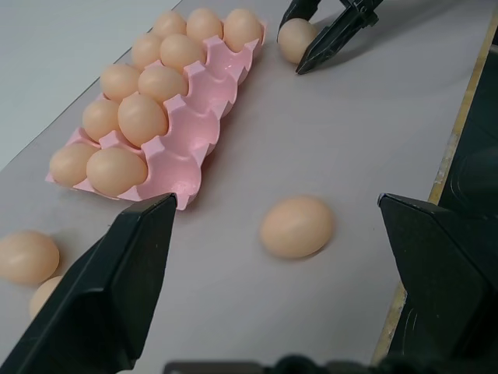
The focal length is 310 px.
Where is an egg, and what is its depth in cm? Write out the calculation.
Position in the image: (298, 226)
Edges: (263, 244), (331, 210)
Span in the image = sqrt((331 - 263)**2 + (244 - 210)**2) = 76 px
True span ~ 4.8 cm
Depth = focal length * true span / span in the image = 310 * 4.8 / 76 = 19.6 cm
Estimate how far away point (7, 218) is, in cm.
27.5
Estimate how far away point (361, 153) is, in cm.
23.8
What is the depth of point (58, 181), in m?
0.24
